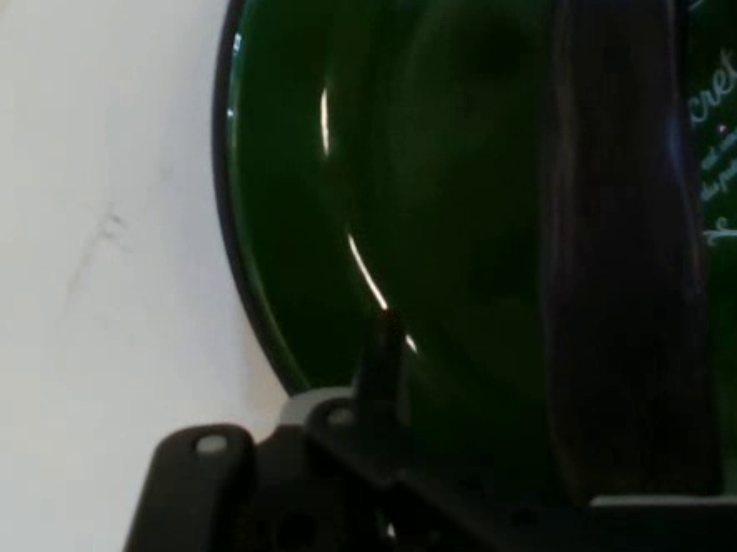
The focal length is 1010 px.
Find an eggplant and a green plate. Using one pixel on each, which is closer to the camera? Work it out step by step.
Eggplant: pixel (624, 297), depth: about 21.4 cm
Green plate: pixel (379, 67), depth: about 26.2 cm
Depths: 21.4 < 26.2
Answer: eggplant
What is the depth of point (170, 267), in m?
0.280
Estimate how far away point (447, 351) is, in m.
0.264
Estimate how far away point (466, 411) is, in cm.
26.2
